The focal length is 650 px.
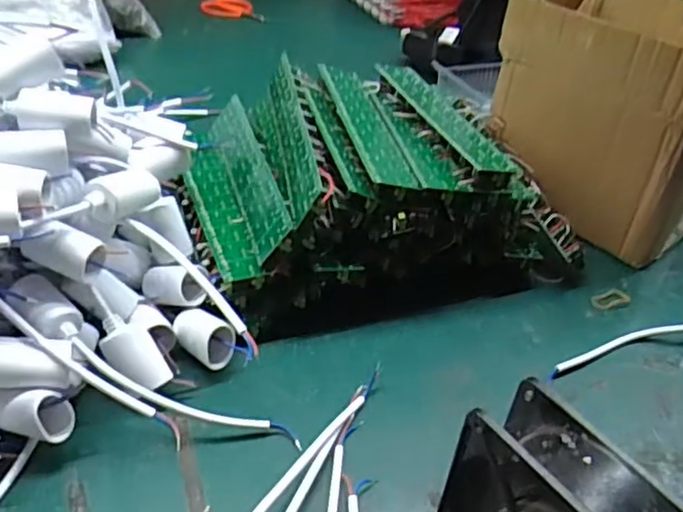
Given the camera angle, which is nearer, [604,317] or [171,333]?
[171,333]

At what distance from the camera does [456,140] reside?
0.493m

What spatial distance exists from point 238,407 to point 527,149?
1.159 ft

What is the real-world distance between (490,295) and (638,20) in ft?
1.027

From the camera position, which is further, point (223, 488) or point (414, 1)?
point (414, 1)

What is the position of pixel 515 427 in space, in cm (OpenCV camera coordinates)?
(8.0, 7.9, 29.6)

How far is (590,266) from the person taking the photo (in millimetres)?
561

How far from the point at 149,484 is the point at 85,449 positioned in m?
0.046

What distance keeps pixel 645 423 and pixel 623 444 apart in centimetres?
2.5

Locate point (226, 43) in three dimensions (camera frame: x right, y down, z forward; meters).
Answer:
(-0.173, -0.319, 0.979)

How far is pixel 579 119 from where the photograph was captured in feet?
1.776

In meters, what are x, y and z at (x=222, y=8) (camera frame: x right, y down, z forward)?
(-0.191, -0.397, 1.048)

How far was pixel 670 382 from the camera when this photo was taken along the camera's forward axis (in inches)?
18.23

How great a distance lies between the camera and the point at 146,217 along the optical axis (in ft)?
1.529

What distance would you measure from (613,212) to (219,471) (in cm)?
38.9

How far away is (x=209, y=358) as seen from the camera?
42.4 centimetres

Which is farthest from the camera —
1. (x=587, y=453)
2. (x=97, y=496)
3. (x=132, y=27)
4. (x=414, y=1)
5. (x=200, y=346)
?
(x=414, y=1)

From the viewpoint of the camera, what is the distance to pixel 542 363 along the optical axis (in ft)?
1.513

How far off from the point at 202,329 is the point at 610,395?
0.934ft

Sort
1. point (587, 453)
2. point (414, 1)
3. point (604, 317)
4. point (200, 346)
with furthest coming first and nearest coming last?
point (414, 1), point (604, 317), point (200, 346), point (587, 453)

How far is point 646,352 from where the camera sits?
49.1 centimetres

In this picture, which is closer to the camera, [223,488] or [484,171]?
[223,488]

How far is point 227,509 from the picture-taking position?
35.8 cm
